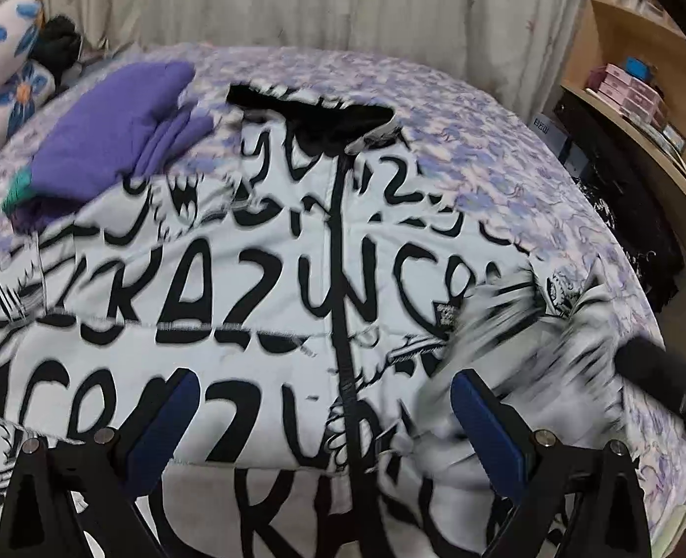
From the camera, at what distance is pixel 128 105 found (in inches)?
10.84

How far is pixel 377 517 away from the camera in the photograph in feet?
0.480

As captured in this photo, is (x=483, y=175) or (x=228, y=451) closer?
(x=228, y=451)

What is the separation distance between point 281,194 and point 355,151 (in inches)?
6.02

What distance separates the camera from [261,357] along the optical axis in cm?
21.0

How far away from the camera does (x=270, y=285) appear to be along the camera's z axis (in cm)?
25.6

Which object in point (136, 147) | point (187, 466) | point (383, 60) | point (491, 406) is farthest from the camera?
point (383, 60)

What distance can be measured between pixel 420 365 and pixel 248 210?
20.9 cm

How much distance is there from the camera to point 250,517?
0.438 ft

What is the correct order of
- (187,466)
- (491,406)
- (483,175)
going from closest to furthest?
(491,406) → (187,466) → (483,175)

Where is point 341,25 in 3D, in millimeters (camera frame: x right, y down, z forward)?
(14, -1003, 898)

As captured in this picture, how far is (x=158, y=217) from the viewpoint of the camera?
255mm

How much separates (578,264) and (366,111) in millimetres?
400

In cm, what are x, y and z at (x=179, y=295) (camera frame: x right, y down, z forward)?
(-13.4, 1.3, 22.4)

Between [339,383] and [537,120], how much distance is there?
1.409 metres

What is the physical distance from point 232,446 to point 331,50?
4.321ft

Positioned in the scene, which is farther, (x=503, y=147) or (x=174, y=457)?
(x=503, y=147)

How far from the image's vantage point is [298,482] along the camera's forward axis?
0.500 feet

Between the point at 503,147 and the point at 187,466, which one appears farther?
the point at 503,147

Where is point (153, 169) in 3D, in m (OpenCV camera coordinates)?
(-0.214, -0.127, 0.283)

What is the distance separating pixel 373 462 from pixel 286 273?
17.2 centimetres

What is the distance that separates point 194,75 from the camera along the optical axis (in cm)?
32.9

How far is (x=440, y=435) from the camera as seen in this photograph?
0.559 feet
